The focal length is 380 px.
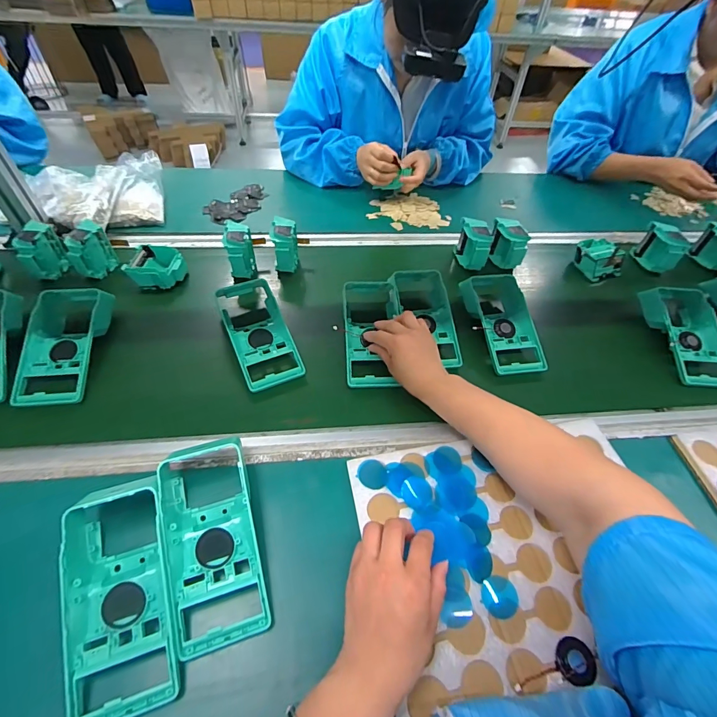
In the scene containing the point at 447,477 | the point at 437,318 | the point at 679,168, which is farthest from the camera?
the point at 679,168

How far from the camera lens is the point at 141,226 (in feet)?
2.496

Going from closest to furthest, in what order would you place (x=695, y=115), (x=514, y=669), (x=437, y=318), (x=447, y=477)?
(x=514, y=669)
(x=447, y=477)
(x=437, y=318)
(x=695, y=115)

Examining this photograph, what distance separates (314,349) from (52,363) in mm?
354

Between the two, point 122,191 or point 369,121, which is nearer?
point 122,191

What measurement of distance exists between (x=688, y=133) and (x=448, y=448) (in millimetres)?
1144

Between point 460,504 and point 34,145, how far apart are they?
122.1cm

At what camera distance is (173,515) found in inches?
15.22

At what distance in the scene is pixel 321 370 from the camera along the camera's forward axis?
0.538m

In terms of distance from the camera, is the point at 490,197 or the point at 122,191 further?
the point at 490,197

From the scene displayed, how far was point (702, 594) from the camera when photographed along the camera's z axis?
0.234 m

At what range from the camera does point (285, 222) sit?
0.667m

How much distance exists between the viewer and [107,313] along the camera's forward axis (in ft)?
1.857

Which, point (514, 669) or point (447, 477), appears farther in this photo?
point (447, 477)

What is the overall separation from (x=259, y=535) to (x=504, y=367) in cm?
40.0

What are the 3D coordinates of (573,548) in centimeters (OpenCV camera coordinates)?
(20.3, 17.9, 35.7)

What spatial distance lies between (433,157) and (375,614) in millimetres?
929

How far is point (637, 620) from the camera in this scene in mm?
249

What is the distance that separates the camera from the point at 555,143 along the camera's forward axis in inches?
41.82

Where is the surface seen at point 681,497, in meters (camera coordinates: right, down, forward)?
(0.389, 0.168, 0.455)

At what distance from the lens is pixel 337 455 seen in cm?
45.9

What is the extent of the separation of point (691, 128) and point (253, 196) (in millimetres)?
1129

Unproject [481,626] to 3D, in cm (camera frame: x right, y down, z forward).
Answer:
(11.3, 24.7, 34.7)
